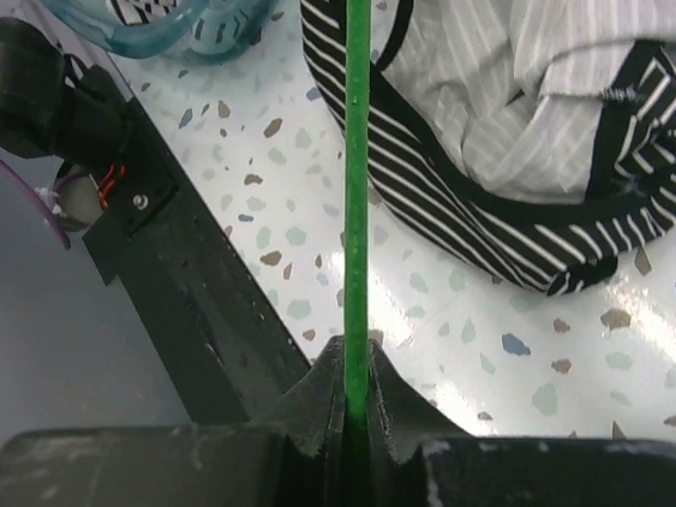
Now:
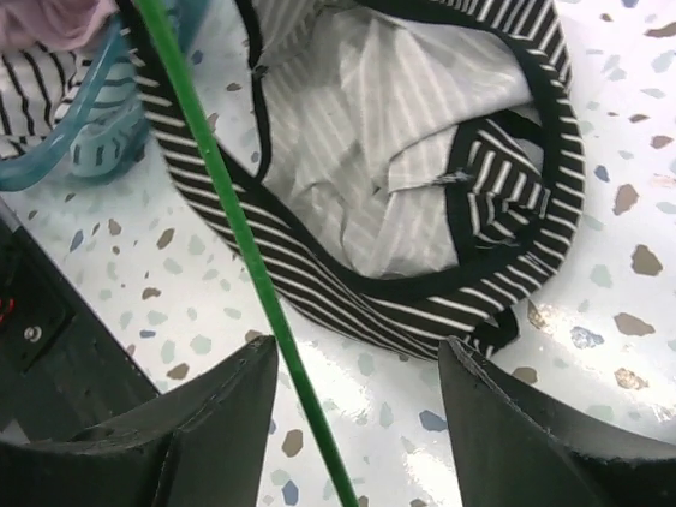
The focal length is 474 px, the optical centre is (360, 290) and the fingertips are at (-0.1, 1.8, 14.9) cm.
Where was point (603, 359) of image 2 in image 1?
out of view
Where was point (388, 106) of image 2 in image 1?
out of view
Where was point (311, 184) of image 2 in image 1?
[442, 81]
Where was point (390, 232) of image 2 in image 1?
[531, 138]
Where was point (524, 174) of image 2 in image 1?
out of view
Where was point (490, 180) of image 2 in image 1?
[660, 106]
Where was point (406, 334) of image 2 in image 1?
[504, 256]
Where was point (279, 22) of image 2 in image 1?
out of view
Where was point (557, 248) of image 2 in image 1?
out of view
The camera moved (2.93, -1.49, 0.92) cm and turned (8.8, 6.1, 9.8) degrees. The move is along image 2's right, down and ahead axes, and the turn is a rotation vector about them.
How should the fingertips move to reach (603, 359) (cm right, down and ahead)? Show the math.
Match in image 1: out of view, so can't triangulate
Depth ≈ 26.9 cm
Right of the camera = (x - centre x) · depth / focal length = (603 - 360) · 26.9 / 474 = 13.8 cm
Down from the camera = (y - centre y) · depth / focal length = (359 - 290) · 26.9 / 474 = 3.9 cm
Offset = (right, down, depth) - fingertips = (13.8, 3.9, 26.9) - (-0.1, 1.8, 14.9) = (13.9, 2.1, 12.0) cm
Between the fingers? no
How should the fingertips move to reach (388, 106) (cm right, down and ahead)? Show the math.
Match in image 1: out of view, so can't triangulate
Depth ≈ 24.1 cm
Right of the camera = (x - centre x) · depth / focal length = (388 - 360) · 24.1 / 474 = 1.4 cm
Down from the camera = (y - centre y) · depth / focal length = (106 - 290) · 24.1 / 474 = -9.4 cm
Offset = (right, down, depth) - fingertips = (1.4, -9.4, 24.1) - (-0.1, 1.8, 14.9) = (1.5, -11.2, 9.2) cm
Between the fingers? no
